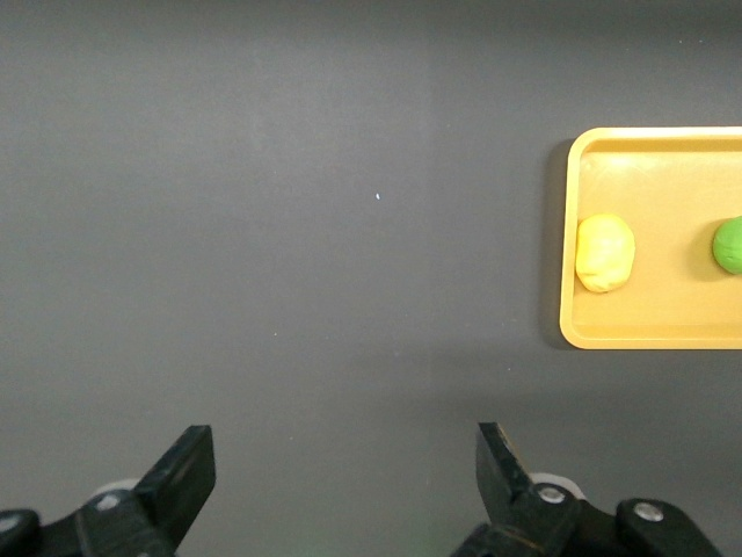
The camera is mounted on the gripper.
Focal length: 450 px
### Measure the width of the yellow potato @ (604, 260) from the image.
The estimated width of the yellow potato @ (604, 260) is 0.066 m.

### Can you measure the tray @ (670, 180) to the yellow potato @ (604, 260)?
Going straight from the tray @ (670, 180) to the yellow potato @ (604, 260) covers 0.138 m.

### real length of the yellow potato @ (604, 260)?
A ruler laid along the yellow potato @ (604, 260) would read about 0.093 m.

